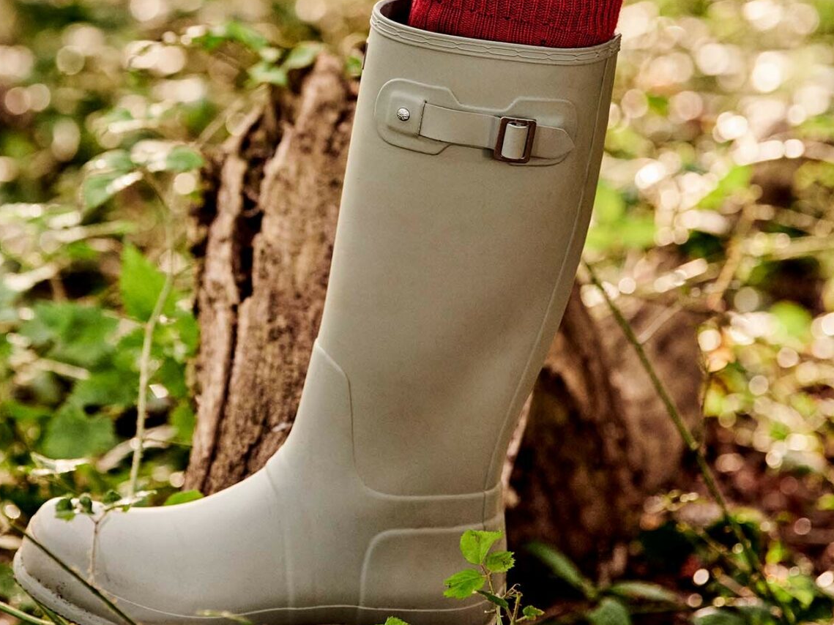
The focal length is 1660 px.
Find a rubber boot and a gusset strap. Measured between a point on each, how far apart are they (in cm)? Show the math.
Rubber boot: pixel (384, 367), depth ≈ 108.2 cm
Gusset strap: pixel (474, 124), depth ≈ 102.9 cm
Offset across the image ≈ 16.7 cm
Depth offset = 108.2 - 102.9 = 5.3 cm
Straight-line distance = sqrt(offset across the image^2 + depth offset^2) = sqrt(16.7^2 + 5.3^2) = 17.5 cm
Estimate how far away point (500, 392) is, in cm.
109.5
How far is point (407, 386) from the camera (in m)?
1.083
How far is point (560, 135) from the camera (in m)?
1.035
